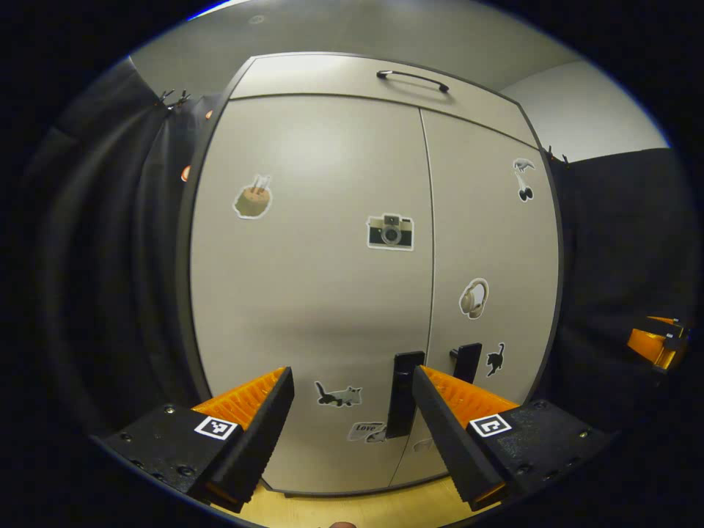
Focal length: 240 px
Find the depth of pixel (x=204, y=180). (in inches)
7.5 inches
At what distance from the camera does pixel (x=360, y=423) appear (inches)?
8.8 inches
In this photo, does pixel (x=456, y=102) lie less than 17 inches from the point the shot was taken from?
yes
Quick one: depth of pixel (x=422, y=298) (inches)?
9.0 inches
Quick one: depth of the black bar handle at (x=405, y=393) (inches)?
8.5 inches
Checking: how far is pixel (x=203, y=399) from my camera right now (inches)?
7.2 inches
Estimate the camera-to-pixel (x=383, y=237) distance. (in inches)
8.7 inches
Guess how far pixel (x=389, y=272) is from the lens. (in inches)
8.7 inches
